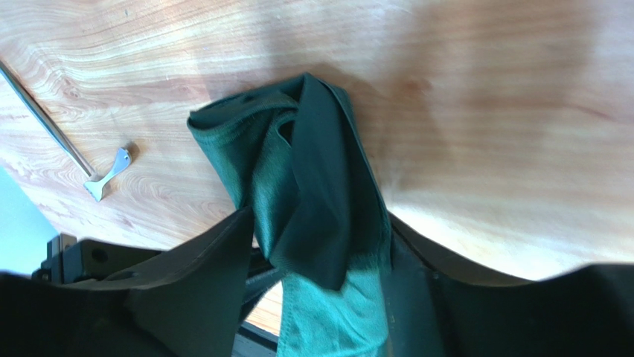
> To reach the cloth at (276, 137), does the thin metal rod at (29, 102) need to go left or right, judging by the image?
Right.
> Looking at the thin metal rod at (29, 102), would the cloth at (276, 137) have to come closer to the camera or go farther from it to end up there?
Farther.
